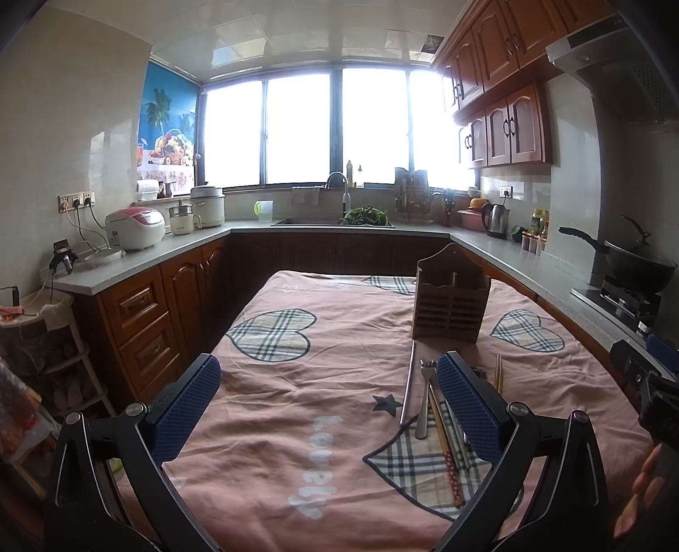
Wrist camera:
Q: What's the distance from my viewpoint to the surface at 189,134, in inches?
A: About 77.8 inches.
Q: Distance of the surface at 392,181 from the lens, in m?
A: The surface at 392,181 sits about 2.135 metres away.
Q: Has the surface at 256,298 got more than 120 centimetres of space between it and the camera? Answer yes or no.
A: no
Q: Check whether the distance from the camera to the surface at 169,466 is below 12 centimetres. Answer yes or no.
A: no
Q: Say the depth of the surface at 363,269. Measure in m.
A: The camera is 1.642 metres from the surface at 363,269.
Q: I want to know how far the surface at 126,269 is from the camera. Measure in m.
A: That's 0.793 metres.
